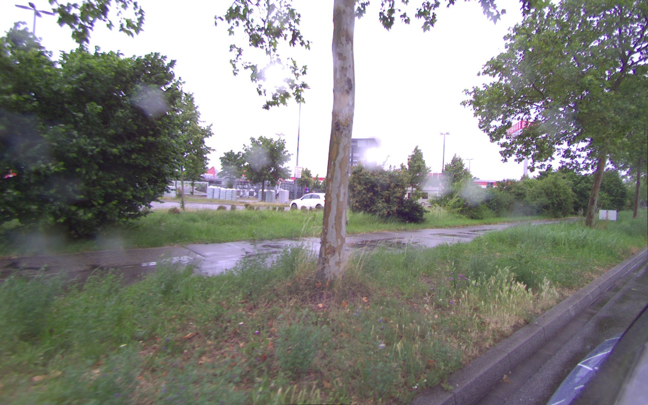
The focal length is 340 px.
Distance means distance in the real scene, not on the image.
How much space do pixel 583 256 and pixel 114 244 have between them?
11.2 meters

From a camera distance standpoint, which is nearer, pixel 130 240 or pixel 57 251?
pixel 57 251

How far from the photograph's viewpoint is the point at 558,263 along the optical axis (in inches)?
279

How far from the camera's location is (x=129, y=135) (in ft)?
27.0

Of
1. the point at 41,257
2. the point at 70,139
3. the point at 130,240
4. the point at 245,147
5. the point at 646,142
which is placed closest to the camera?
the point at 41,257

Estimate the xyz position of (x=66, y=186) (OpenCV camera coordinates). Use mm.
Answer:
(-5664, -261, 7490)

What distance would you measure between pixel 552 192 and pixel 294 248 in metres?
32.1

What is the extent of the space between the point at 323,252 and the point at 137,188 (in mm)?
5131

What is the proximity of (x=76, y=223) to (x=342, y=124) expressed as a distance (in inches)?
291

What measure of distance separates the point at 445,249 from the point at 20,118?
389 inches

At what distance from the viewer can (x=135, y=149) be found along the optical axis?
863cm

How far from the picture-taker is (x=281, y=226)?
40.0ft

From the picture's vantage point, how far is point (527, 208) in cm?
2896

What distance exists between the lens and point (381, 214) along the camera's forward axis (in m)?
16.8

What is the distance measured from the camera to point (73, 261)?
21.3 feet

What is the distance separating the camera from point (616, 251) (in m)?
8.45

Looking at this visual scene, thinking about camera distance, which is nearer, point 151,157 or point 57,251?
point 57,251

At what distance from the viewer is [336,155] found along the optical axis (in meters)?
4.19

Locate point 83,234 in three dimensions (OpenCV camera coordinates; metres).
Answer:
(-6.08, 0.88, 8.61)

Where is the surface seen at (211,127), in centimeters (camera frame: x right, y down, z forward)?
(-599, -378, 1850)

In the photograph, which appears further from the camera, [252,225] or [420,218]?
[420,218]

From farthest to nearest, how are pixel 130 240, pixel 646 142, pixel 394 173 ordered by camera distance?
1. pixel 646 142
2. pixel 394 173
3. pixel 130 240

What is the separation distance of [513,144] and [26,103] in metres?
18.8
